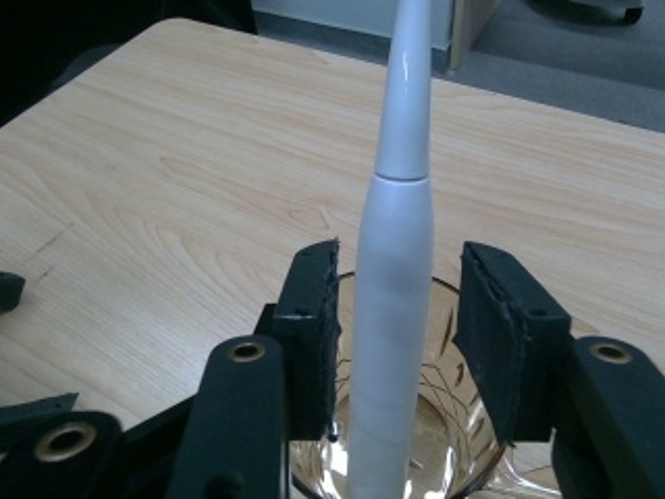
Operator: Compute the depth of the surface at x=1, y=254 in camera coordinates.
Robot: 319 millimetres
Operator: How far is the surface at x=17, y=109 away from the surface at x=657, y=44?
Robot: 1779 millimetres
Operator: Compare the depth of the surface at x=514, y=161 and the surface at x=657, y=44; which is closer to the camera?
Robot: The surface at x=514, y=161
Operator: Of the surface at x=310, y=290 and the surface at x=333, y=36, which is a longer way from the camera?
Robot: The surface at x=333, y=36
